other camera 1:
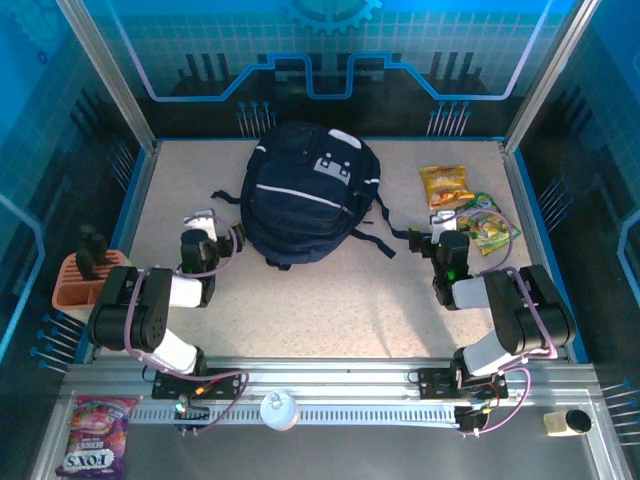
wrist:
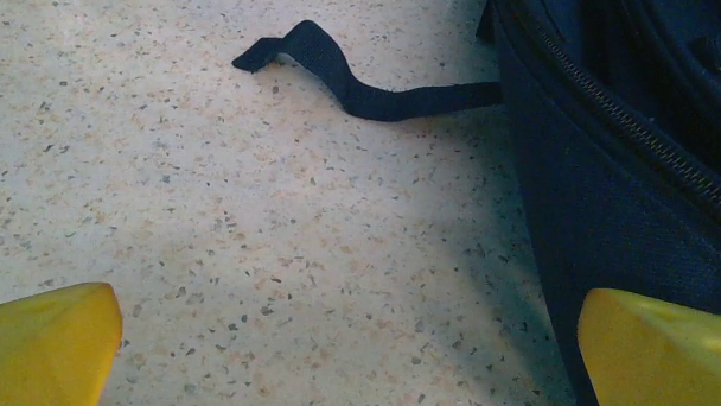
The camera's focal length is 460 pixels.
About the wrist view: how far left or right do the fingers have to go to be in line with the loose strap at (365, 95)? Looks like 8 millimetres right.
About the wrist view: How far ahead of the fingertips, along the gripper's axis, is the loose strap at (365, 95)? Around 149 millimetres to go.
